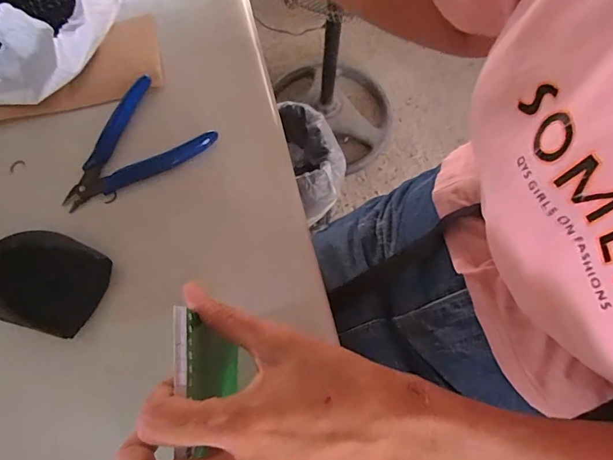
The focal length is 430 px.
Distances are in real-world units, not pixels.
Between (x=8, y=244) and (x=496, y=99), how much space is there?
0.329m

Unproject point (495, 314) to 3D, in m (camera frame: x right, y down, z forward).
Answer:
(0.144, 0.065, 0.343)

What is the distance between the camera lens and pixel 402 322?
43.4cm

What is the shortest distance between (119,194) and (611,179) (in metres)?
0.307

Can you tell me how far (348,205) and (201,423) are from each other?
1.035 m

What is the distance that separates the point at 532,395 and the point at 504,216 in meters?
0.161

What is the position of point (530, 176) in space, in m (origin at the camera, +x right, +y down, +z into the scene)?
(0.123, -0.029, 0.247)

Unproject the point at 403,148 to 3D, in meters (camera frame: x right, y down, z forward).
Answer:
(0.277, -0.233, 1.264)

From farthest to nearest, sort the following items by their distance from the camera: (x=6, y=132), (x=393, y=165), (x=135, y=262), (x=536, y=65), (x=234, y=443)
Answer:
(x=393, y=165) → (x=6, y=132) → (x=135, y=262) → (x=536, y=65) → (x=234, y=443)

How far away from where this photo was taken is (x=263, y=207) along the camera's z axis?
0.327 m

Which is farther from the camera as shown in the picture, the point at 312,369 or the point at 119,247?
the point at 119,247

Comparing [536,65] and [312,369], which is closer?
[312,369]

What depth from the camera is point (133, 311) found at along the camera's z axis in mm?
289

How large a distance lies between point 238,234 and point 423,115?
111.2 centimetres

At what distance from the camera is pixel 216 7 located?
0.393 meters

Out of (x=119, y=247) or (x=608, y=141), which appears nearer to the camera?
(x=608, y=141)

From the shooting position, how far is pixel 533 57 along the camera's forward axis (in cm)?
24.4

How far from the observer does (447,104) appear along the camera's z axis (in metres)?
1.311

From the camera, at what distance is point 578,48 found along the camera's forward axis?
221mm

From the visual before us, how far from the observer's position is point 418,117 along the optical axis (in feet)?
4.253

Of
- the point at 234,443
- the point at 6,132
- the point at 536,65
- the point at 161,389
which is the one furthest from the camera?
the point at 6,132

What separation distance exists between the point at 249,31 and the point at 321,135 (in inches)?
20.76

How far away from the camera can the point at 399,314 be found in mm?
437
